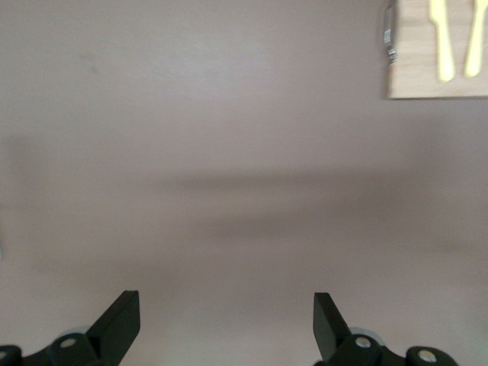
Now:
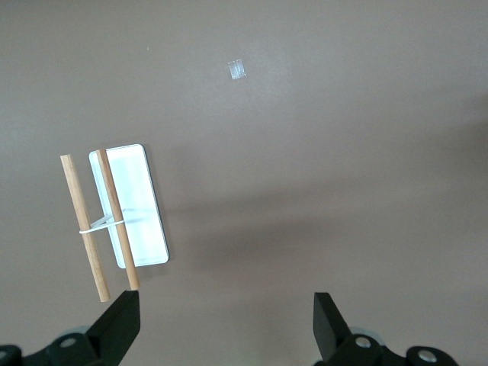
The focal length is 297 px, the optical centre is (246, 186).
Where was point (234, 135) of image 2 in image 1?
[79, 133]
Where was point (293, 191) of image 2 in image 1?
[138, 201]
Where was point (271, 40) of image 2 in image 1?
[126, 39]
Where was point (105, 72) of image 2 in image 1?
out of view
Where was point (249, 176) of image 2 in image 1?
[93, 179]
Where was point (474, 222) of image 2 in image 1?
[313, 255]
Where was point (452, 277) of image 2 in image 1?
[289, 303]
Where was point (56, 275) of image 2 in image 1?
out of view
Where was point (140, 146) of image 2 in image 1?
out of view
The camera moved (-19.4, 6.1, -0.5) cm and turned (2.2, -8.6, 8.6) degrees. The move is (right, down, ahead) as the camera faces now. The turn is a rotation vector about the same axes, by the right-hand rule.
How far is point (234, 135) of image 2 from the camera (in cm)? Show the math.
In image 1: (79, 133)
Lens distortion: small
Corrected for the turn = (79, 133) rotated by (-2.2, 8.6, -8.6) degrees = (129, 168)
Parallax in x = 129 - 234 = -105 px
Pixels from centre = 129 - 246 = -117 px
Depth = (focal length * move right - pixels from centre * move ahead) / parallax = (297 * (-19.4) - (-117) * (-0.5)) / (-105) = (-5761.8 - 58.5) / (-105) = -5820.3 / (-105) = 55.4 cm
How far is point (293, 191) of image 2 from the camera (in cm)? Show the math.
In image 1: (138, 201)
Lens distortion: small
Corrected for the turn = (138, 201) rotated by (-2.2, 8.6, -8.6) degrees = (190, 224)
Parallax in x = 190 - 293 = -103 px
Pixels from centre = 190 - 246 = -56 px
Depth = (focal length * move right - pixels from centre * move ahead) / parallax = (297 * (-19.4) - (-56) * (-0.5)) / (-103) = (-5761.8 - 28) / (-103) = -5789.8 / (-103) = 56.2 cm
